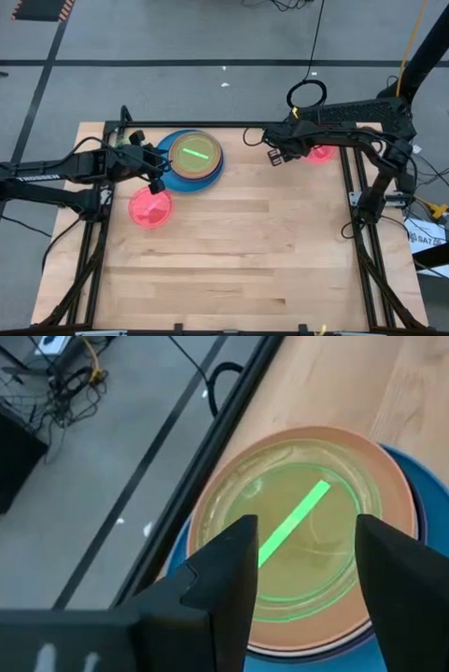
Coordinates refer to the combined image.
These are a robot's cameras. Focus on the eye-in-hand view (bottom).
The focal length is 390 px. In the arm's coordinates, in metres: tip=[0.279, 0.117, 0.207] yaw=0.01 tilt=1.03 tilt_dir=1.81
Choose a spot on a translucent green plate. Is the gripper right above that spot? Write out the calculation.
Translucent green plate: pixel (294, 539)
Going straight down, the gripper lands at: (400, 668)
Gap right in the image ≈ -0.062 m
Gap up in the image ≈ 0.094 m
Image right, in the arm's axes = (cos(yaw), sin(yaw)) = (cos(0.01), sin(0.01)) = (1.000, 0.010)
Image up, in the arm's axes = (-sin(yaw), cos(yaw)) = (-0.010, 1.000)
Move = gap right × image right + gap up × image up = -0.062 × (1.000, 0.010) + 0.094 × (-0.010, 1.000) = (-0.063, 0.093) m
Target = tip + move = (0.279, 0.117) + (-0.063, 0.093) = (0.216, 0.210) m
Distance to move = √((-0.063)² + 0.093²) = 0.112 m
Lined up (within 0.02 m)? 0.112 ≥ 0.02, so no
